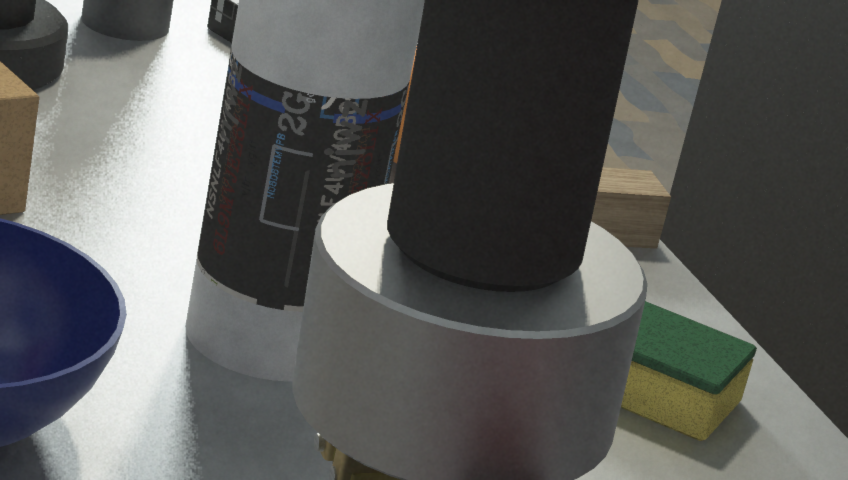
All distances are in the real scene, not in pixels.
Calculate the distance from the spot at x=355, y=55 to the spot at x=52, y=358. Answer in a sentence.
Measured point to point, the spot at x=355, y=55 and the spot at x=52, y=358 are 20.2 centimetres apart.
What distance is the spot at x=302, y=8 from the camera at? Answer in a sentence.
From where the picture was taken, the spot at x=302, y=8 is about 100.0 centimetres away.
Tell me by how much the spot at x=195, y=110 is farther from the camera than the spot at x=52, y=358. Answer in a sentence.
In this image, the spot at x=195, y=110 is behind the spot at x=52, y=358 by roughly 34.3 centimetres.
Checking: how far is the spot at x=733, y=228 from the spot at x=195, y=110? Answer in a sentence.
The actual distance between the spot at x=733, y=228 and the spot at x=195, y=110 is close to 53.0 centimetres.
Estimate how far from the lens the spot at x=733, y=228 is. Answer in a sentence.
The distance from the camera to the spot at x=733, y=228 comes out to 172.0 centimetres.
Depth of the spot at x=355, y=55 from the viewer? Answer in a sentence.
The distance from the camera to the spot at x=355, y=55 comes out to 101.0 centimetres.
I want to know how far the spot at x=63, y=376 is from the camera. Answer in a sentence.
The distance from the camera to the spot at x=63, y=376 is 92.9 centimetres.
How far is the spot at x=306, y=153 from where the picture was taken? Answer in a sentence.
In camera coordinates, the spot at x=306, y=153 has a depth of 102.9 centimetres.
